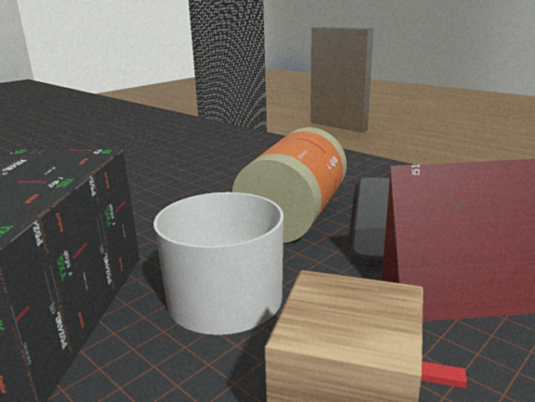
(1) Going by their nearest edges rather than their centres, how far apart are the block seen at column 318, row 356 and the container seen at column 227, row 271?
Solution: 3.5cm
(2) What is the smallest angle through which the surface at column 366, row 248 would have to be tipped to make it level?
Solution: 0°
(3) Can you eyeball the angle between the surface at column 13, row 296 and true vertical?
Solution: 0°
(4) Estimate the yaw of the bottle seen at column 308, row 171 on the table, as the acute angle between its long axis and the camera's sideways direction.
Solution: 68°
